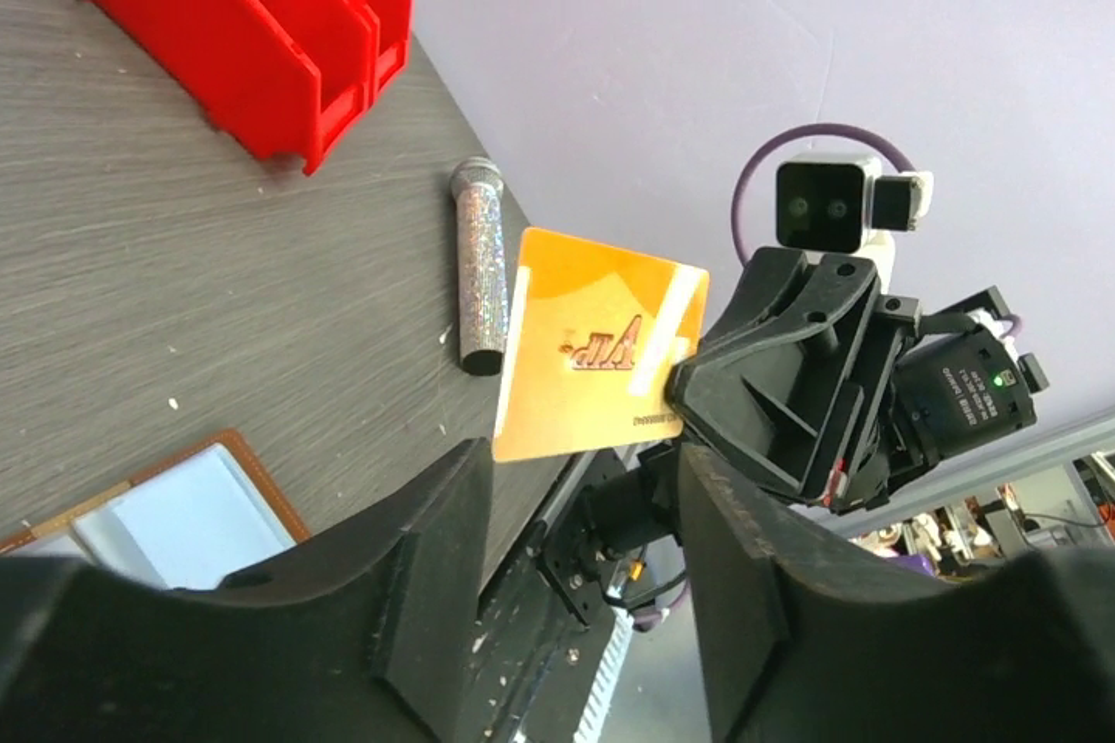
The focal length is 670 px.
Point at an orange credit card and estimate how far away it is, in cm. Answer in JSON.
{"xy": [606, 321], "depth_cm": 17.6}
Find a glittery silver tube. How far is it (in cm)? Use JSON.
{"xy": [477, 181], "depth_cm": 61.0}
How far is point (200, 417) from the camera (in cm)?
32.0
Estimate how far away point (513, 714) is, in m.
0.405
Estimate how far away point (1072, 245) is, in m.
0.681
